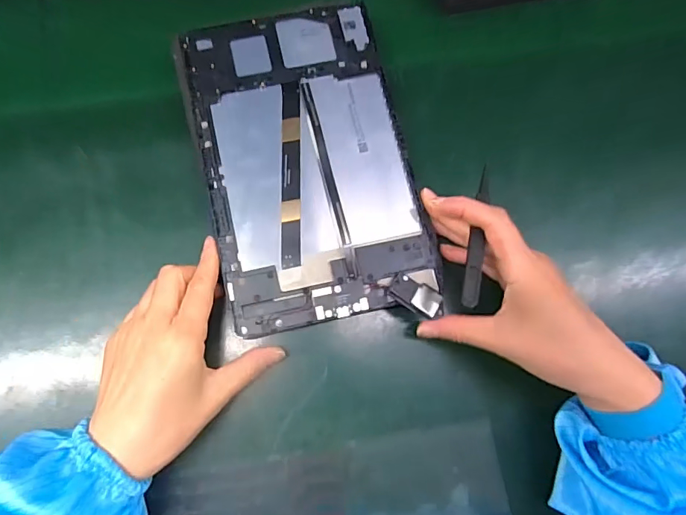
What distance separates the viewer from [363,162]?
1.129 feet

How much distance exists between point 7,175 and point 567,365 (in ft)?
1.389

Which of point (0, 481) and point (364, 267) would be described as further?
point (364, 267)

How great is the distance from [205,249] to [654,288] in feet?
1.123

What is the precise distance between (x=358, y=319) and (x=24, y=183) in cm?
28.2

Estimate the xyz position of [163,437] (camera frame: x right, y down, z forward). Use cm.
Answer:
(-10.8, 10.6, 26.3)

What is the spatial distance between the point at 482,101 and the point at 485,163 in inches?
2.36

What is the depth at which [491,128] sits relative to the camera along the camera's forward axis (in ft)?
1.316

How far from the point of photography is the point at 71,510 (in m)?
0.229

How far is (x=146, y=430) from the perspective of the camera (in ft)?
0.841

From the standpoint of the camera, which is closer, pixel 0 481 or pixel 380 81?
pixel 0 481

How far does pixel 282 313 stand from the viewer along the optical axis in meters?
0.314

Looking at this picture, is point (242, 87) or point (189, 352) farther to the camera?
point (242, 87)

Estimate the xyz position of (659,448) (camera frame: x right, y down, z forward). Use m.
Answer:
(0.181, 0.110, 0.288)

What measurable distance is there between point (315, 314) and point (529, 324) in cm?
13.7

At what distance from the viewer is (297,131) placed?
34.2 centimetres

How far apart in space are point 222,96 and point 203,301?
6.25 inches

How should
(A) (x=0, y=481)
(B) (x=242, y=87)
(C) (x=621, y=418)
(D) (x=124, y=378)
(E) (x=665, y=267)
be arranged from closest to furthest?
(A) (x=0, y=481)
(D) (x=124, y=378)
(C) (x=621, y=418)
(B) (x=242, y=87)
(E) (x=665, y=267)

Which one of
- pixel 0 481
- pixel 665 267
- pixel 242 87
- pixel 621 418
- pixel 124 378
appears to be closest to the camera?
pixel 0 481

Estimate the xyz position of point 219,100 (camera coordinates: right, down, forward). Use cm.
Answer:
(-9.6, -12.0, 33.7)

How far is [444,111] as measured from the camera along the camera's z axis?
1.314 feet

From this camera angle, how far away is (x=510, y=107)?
40.7 centimetres

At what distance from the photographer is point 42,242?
0.323 metres
